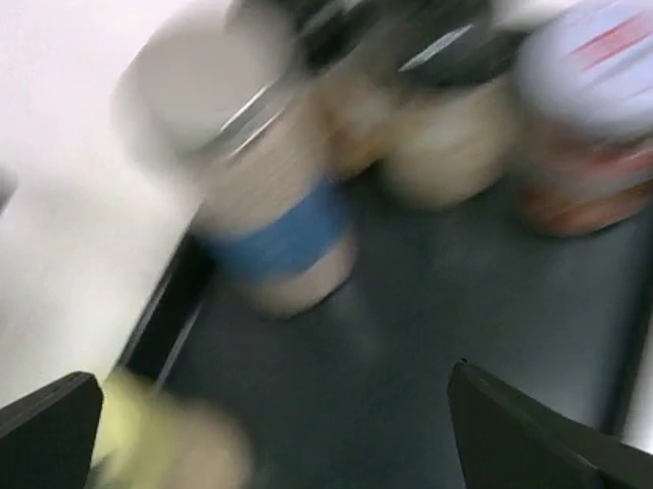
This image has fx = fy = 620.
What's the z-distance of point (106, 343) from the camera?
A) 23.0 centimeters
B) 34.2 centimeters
B) 34.2 centimeters

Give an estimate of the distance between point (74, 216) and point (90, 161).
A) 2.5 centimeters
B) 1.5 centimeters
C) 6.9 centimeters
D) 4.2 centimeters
D) 4.2 centimeters

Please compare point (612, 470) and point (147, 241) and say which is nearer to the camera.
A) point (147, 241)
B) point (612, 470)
B) point (612, 470)

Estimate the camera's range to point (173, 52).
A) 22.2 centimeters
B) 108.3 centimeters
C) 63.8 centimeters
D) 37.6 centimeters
A) 22.2 centimeters

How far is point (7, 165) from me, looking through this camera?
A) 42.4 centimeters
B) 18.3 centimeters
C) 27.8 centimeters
A) 42.4 centimeters

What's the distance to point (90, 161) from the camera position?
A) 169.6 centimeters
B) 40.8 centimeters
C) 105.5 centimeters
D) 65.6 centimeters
B) 40.8 centimeters

